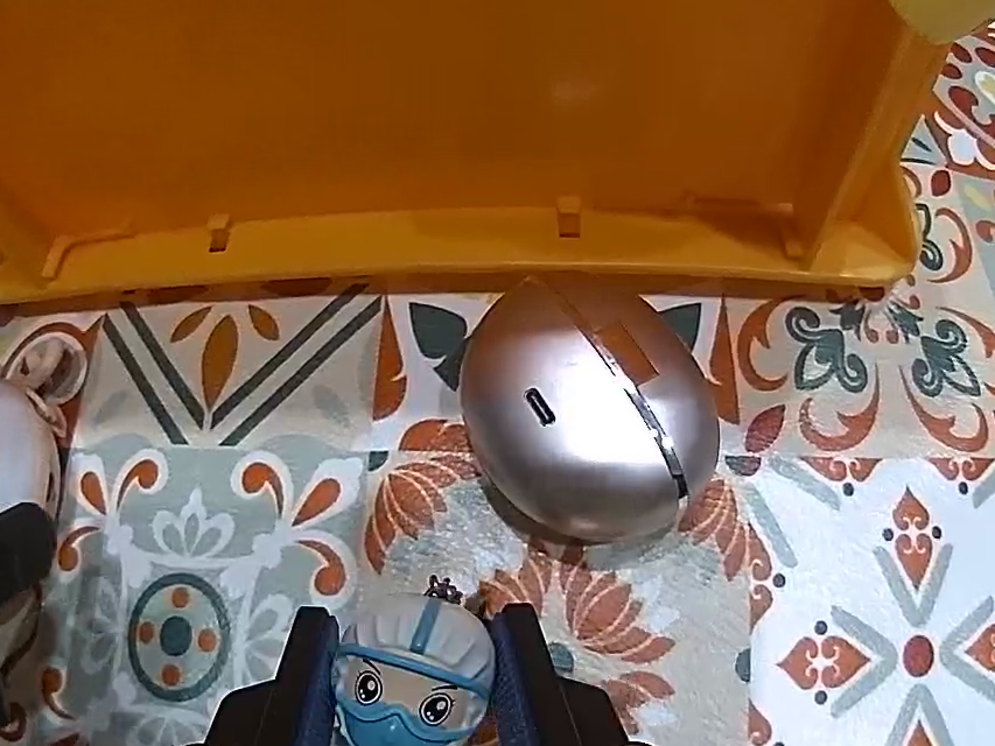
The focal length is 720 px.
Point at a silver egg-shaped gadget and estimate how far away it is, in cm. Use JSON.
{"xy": [584, 421], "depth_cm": 14.1}
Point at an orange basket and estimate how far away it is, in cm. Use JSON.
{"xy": [404, 54], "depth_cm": 12.6}
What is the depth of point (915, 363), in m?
0.161
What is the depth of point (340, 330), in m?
0.193
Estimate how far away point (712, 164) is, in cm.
14.9
